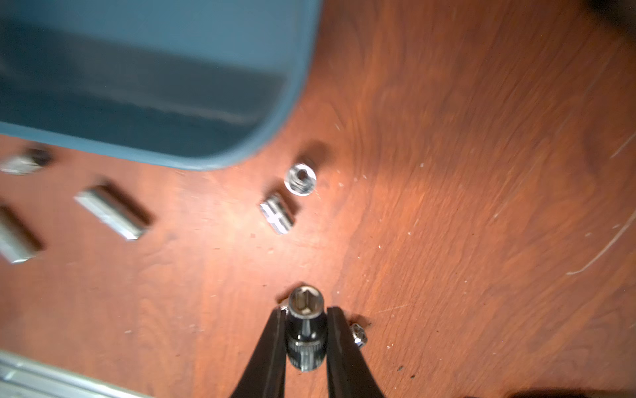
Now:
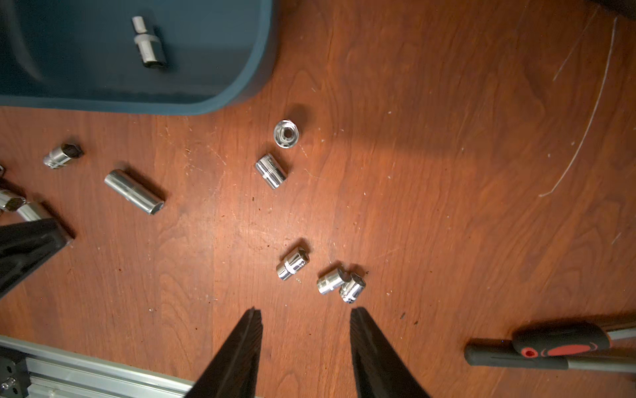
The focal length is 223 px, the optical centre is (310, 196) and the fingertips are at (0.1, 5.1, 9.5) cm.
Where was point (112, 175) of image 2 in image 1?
[89, 193]
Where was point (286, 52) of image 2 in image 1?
[312, 80]
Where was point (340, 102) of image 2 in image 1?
[366, 146]
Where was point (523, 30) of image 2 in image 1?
[591, 96]
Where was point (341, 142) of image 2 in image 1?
[361, 190]
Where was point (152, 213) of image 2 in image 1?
[135, 239]
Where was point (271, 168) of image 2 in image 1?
[278, 212]
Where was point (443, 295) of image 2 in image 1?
[446, 354]
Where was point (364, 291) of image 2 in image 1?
[363, 341]
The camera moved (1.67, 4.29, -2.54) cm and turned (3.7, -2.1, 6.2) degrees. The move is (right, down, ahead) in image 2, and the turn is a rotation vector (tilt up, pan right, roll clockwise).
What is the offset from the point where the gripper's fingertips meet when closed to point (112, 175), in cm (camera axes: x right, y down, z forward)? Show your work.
Match in image 1: (89, 193)
Lens distortion: small
With the camera's turn undone = (89, 193) rotated by (-3.7, 2.1, -6.2) degrees = (105, 230)
Disparity in y = 230 - 175 = 55 px
Pixels from centre = 230 - 196 = 34 px
Depth = (focal length * move down - pixels from centre * move ahead) / disparity = (223 * 4.29 - 34 * (-2.54)) / 55 = (956.67 - (-86.36)) / 55 = 1043.03 / 55 = 19.0 cm
Right of the camera = (x - centre x) * depth / focal length = (112 - 310) * 19.0 / 223 = -16.9 cm
Down from the camera = (y - centre y) * depth / focal length = (175 - 196) * 19.0 / 223 = -1.8 cm
From the fingertips = (right, down, depth) - fingertips = (-16.9, -1.8, 19.0) - (0.1, 5.1, 9.5) = (-17.0, -6.9, 9.5) cm
Between the fingers? no
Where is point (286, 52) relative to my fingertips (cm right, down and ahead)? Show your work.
Match in image 1: (312, 80)
Lens distortion: small, but non-square pixels can throw off triangulation
Depth by eye ≈ 16.9 cm
Right of the camera ≈ -1.8 cm
Down from the camera ≈ -10.2 cm
From the fingertips = (right, down, depth) - fingertips = (-1.8, -10.2, 16.9) - (0.1, 5.1, 9.5) = (-1.9, -15.3, 7.4) cm
Between the fingers? no
